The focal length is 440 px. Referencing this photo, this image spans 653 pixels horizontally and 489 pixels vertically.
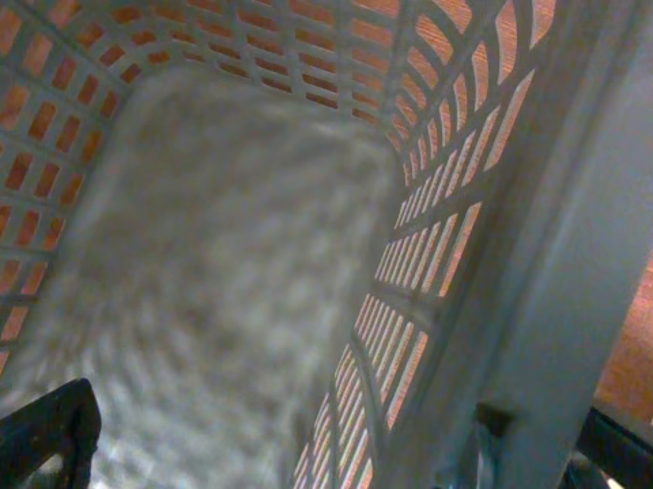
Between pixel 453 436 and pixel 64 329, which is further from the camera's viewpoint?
pixel 64 329

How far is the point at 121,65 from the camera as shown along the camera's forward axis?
314mm

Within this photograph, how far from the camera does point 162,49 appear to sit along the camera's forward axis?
316 mm

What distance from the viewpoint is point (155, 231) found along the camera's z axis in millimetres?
335

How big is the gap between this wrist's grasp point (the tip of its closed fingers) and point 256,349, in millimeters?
235

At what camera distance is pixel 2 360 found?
318mm

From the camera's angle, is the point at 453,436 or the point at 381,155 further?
the point at 381,155

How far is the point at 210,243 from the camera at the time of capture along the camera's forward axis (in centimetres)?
33.1

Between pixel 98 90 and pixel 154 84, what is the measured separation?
4.2 cm

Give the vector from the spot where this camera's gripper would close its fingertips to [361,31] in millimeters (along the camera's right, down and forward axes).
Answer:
(20, -138, 120)

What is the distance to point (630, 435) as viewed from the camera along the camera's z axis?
0.073m

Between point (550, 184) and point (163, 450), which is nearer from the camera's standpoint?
point (550, 184)

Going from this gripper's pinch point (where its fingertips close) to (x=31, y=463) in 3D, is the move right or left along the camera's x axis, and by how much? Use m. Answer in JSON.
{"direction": "left", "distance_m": 0.047}

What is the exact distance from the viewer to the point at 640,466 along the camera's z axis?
0.069 metres

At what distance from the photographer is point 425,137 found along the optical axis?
0.805 ft

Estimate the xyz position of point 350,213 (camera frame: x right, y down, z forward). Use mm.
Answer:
(17, -22, 322)

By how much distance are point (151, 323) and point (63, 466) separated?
26.2 cm

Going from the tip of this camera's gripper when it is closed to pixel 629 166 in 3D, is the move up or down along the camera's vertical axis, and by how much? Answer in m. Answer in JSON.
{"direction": "up", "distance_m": 0.046}

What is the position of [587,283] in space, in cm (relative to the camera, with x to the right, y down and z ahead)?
(4.1, 0.6, 7.0)

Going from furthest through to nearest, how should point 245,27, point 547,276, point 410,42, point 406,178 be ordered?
point 406,178 → point 245,27 → point 410,42 → point 547,276

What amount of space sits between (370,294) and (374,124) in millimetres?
117

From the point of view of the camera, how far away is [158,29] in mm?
293

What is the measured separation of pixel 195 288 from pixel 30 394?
6.05 inches

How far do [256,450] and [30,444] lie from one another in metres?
0.268

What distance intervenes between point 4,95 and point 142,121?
0.333 feet

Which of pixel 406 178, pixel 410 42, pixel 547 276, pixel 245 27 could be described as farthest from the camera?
pixel 406 178

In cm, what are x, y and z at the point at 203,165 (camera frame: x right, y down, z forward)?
(-9.4, -6.1, 33.5)
